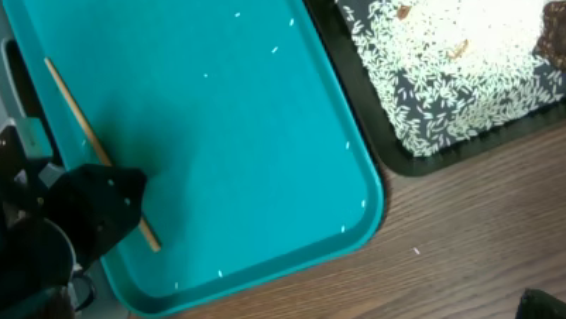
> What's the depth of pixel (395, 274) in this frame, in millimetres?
364 mm
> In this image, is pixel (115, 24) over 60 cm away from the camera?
no
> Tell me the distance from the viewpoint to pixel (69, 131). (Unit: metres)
0.480 m
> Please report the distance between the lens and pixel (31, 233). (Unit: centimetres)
31.1 cm
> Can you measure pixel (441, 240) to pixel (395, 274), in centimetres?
4.6 cm
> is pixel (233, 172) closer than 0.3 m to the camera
no
